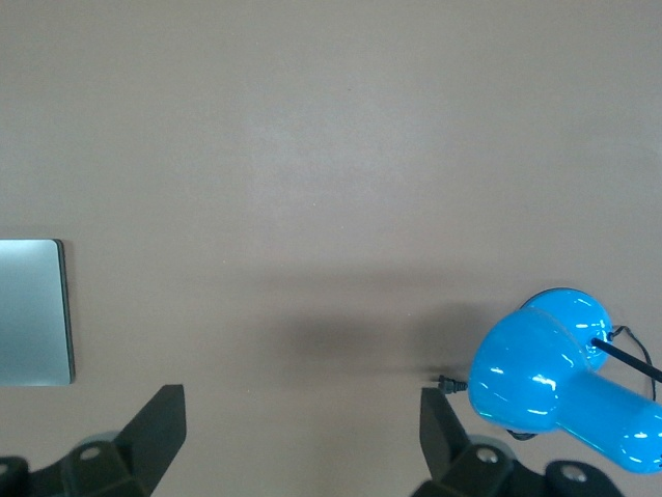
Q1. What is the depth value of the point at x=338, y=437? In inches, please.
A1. Around 22.9 in.

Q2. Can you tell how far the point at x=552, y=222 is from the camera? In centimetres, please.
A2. I'd estimate 54.2 cm.

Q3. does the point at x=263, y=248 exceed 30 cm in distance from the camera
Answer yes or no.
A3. yes

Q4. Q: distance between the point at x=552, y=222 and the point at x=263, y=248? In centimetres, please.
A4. Straight line: 39.7 cm.

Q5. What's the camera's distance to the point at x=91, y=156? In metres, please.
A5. Depth: 0.545 m.

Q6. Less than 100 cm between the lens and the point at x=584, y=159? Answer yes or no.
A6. yes

